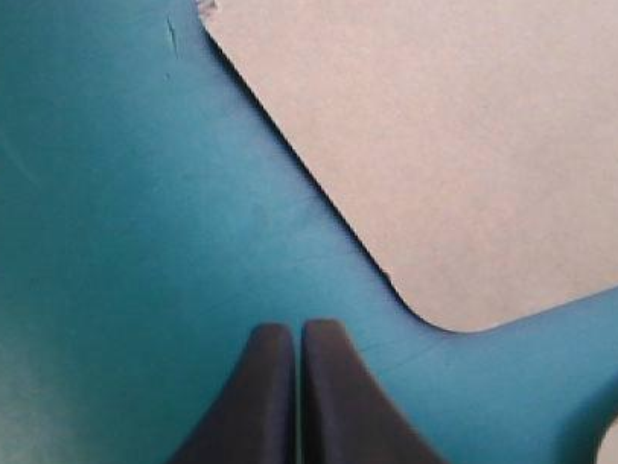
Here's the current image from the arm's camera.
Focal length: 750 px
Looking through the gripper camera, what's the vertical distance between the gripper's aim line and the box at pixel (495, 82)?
0.023m up.
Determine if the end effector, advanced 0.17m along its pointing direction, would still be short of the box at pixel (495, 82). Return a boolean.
False
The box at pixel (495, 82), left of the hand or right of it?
Right.
